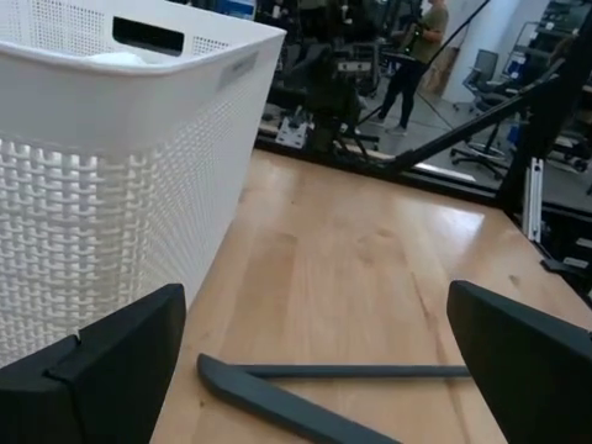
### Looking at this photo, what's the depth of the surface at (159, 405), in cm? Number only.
8.8

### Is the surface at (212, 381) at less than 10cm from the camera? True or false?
false

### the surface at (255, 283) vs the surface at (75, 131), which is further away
surface at (255, 283)

